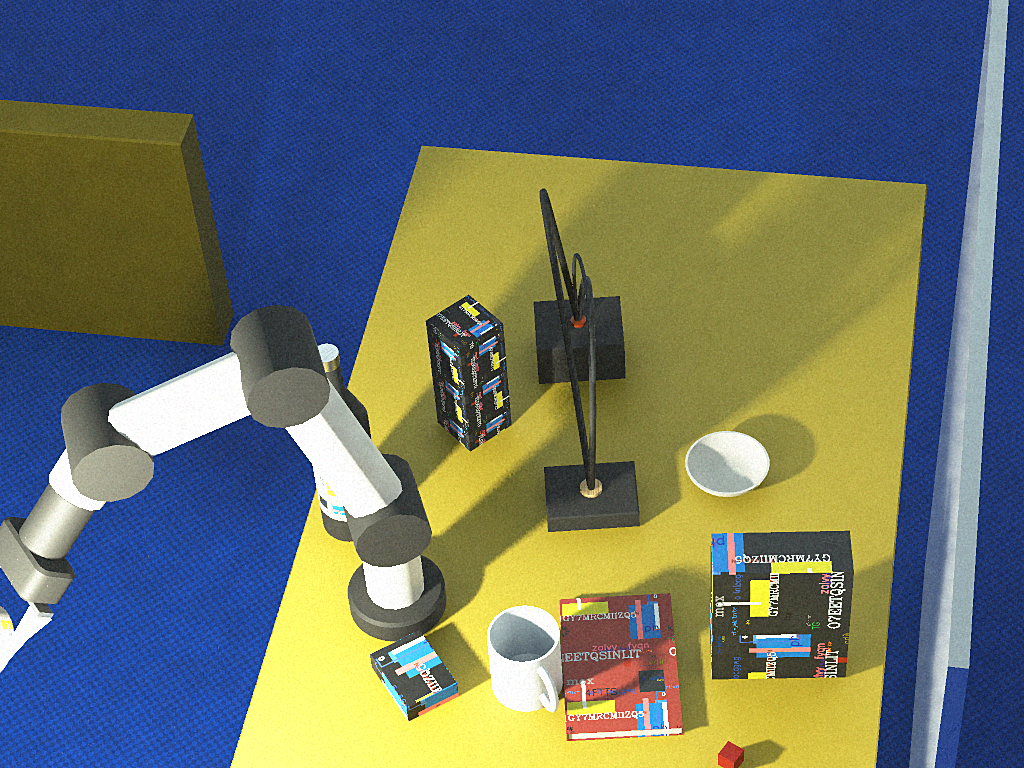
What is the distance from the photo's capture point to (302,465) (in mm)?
4202

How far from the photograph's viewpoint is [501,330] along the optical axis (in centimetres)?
292.6

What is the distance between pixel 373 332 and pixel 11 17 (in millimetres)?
2278

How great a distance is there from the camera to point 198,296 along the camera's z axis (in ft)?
14.190

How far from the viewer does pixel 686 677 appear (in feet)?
9.083

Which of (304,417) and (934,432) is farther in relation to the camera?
(934,432)

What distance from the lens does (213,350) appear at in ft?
14.474

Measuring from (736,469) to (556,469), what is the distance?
0.229 meters

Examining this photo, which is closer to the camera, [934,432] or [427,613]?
[427,613]

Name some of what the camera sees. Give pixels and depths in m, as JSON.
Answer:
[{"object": "box", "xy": [414, 675], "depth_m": 2.758}, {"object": "block", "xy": [730, 756], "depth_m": 2.664}]

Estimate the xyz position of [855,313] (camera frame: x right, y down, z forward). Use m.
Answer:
(0.461, -0.095, 3.161)

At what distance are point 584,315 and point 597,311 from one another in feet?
0.060

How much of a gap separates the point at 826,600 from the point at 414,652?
49.3cm

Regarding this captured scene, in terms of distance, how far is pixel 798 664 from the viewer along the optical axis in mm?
2738

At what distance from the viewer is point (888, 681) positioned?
12.502 ft

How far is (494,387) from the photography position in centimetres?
298.4

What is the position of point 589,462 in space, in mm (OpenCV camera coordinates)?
(95, 96, 2875)
